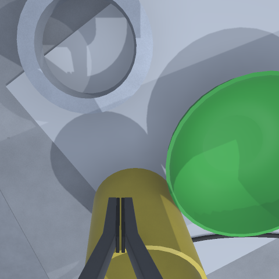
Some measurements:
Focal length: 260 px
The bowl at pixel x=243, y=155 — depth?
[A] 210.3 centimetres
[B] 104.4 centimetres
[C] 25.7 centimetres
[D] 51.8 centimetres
C
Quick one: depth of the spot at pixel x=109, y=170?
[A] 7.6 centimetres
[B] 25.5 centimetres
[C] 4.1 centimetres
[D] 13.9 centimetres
B
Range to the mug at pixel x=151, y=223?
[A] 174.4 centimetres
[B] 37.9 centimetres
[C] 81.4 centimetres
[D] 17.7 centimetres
D
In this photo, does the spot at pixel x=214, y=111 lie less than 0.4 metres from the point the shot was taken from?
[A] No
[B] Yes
B
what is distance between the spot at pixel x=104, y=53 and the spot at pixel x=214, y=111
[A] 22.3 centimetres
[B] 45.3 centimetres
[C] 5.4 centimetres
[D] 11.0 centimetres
D
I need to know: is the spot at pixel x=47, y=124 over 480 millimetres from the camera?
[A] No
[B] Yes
A
